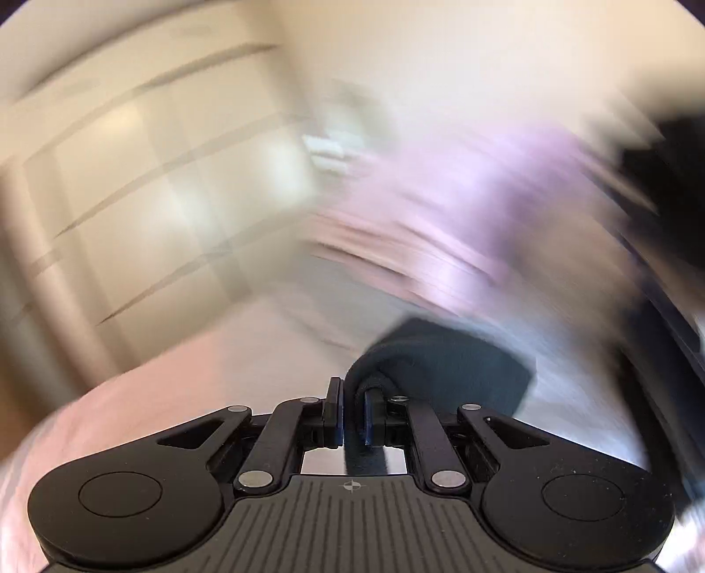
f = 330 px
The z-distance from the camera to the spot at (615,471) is 5 centimeters.
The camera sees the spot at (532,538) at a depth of 4 centimeters.
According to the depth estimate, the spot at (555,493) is 5 centimeters from the camera.
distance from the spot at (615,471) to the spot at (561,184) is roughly 44 centimeters
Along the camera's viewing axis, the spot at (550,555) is 3 centimeters out.
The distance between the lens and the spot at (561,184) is 36 centimeters.
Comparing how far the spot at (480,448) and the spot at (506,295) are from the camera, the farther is the spot at (506,295).
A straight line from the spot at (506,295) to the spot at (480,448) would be 36 centimeters long.
